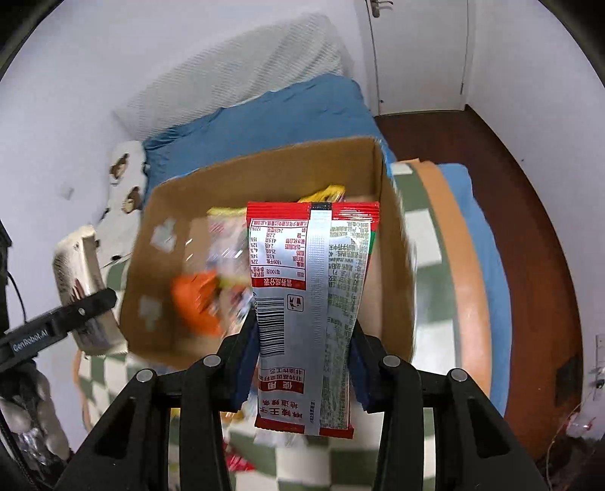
Query: closer to camera: point 317,212 or point 113,280?
Result: Point 317,212.
Query: camera distance: point 123,141 less than point 313,338?
Result: No.
Query: quick q: point 383,253 farther from cam than point 215,107?
Result: No.
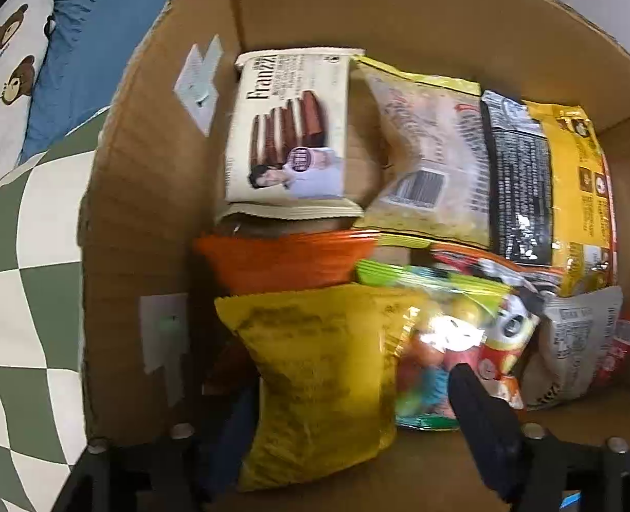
Query: closer to camera: the yellow bag at 321,387 or the yellow-and-black bag at 560,181?
Result: The yellow bag.
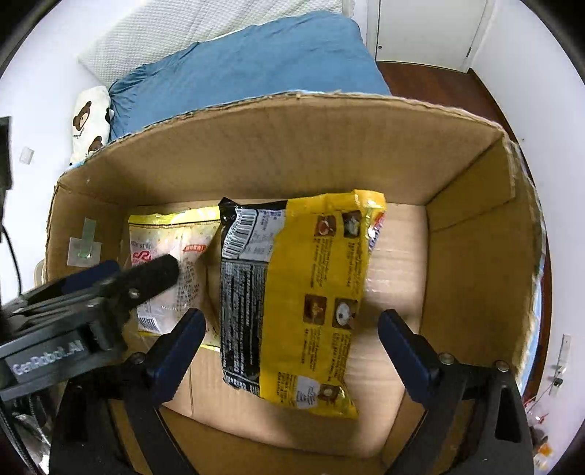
Query: closer to camera: point 302,65 or point 402,348?
Result: Point 402,348.
